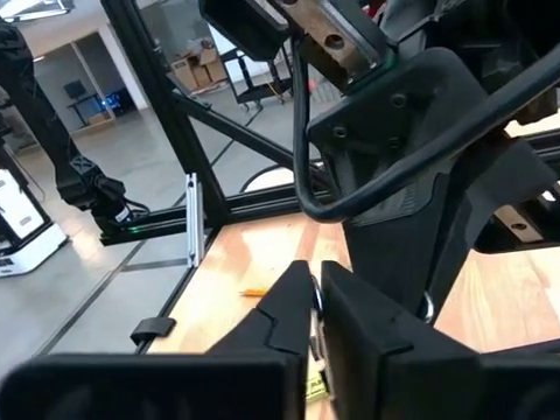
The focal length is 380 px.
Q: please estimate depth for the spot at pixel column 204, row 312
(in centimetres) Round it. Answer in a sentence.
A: The spot at pixel column 204, row 312 sits 47 centimetres from the camera.
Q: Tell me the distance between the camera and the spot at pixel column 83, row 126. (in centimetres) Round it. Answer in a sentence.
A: The spot at pixel column 83, row 126 sits 502 centimetres from the camera.
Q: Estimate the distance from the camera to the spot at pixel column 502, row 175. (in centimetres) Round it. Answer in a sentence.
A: The camera sees the spot at pixel column 502, row 175 at a depth of 13 centimetres.
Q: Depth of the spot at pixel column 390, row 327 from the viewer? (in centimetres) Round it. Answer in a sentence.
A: The depth of the spot at pixel column 390, row 327 is 7 centimetres.
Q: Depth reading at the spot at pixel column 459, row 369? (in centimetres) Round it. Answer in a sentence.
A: As far as I can tell, the spot at pixel column 459, row 369 is 4 centimetres from the camera.
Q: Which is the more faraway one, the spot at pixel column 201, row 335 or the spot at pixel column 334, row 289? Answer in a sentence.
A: Comparing the spot at pixel column 201, row 335 with the spot at pixel column 334, row 289, the object at greater depth is the spot at pixel column 201, row 335.
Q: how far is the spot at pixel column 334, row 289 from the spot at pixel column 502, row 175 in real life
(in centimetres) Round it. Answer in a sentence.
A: The spot at pixel column 502, row 175 and the spot at pixel column 334, row 289 sit about 8 centimetres from each other.
